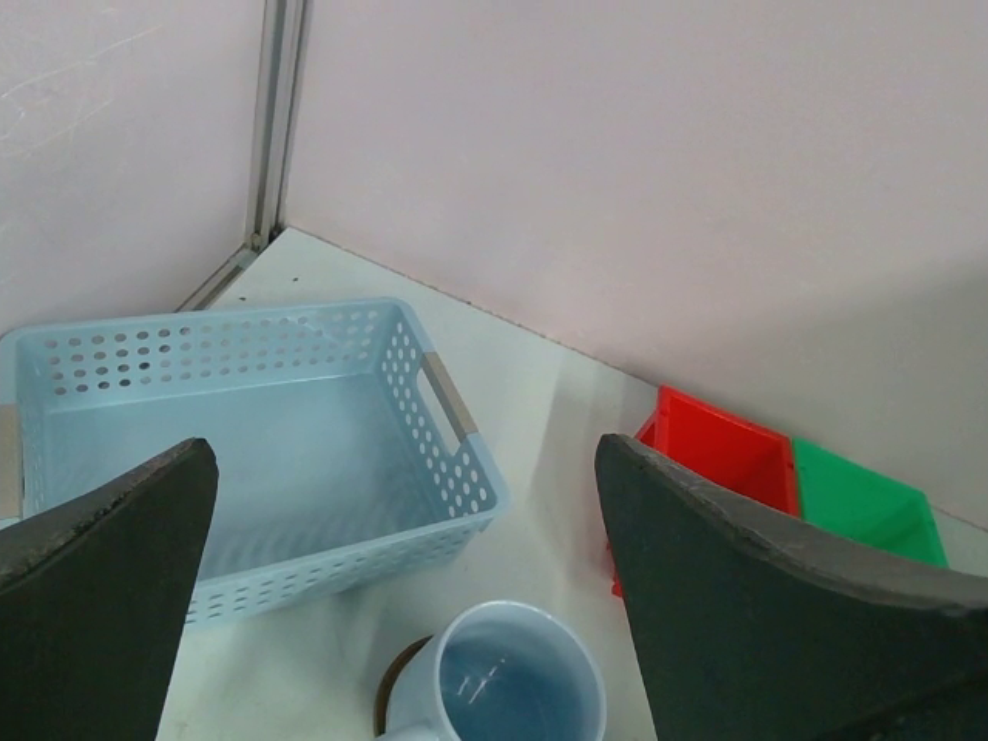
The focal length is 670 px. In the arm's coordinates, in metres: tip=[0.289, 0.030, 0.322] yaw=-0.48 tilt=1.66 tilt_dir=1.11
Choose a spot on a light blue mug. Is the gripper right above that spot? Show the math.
Light blue mug: at (499, 680)
Going straight down, the gripper lands: below the picture
Offset right in the picture ≈ 0.125 m
Offset up in the picture ≈ 0.062 m
Picture right, in the arm's axes = (cos(yaw), sin(yaw)) = (cos(-0.48), sin(-0.48)) = (0.887, -0.462)
Picture up, in the arm's axes = (-sin(yaw), cos(yaw)) = (0.462, 0.887)
Move = offset right × picture right + offset up × picture up = 0.125 × (0.887, -0.462) + 0.062 × (0.462, 0.887) = (0.140, -0.003) m
New position = tip + move = (0.289, 0.030) + (0.140, -0.003) = (0.429, 0.027) m
Length of the move = √(0.140² + (-0.003)²) = 0.140 m
Lined up (within 0.02 m)? 0.140 ≥ 0.02, so no
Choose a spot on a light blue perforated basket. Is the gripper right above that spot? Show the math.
Light blue perforated basket: at (363, 487)
Going straight down, the gripper lands: below the picture
Offset right in the picture ≈ 0.040 m
Offset up in the picture ≈ 0.216 m
Picture right, in the arm's axes = (cos(yaw), sin(yaw)) = (cos(-0.48), sin(-0.48)) = (0.887, -0.462)
Picture up, in the arm's axes = (-sin(yaw), cos(yaw)) = (0.462, 0.887)
Move = offset right × picture right + offset up × picture up = 0.040 × (0.887, -0.462) + 0.216 × (0.462, 0.887) = (0.135, 0.173) m
New position = tip + move = (0.289, 0.030) + (0.135, 0.173) = (0.424, 0.203) m
Length of the move = √(0.135² + 0.173²) = 0.219 m
Lined up (within 0.02 m)? 0.219 ≥ 0.02, so no
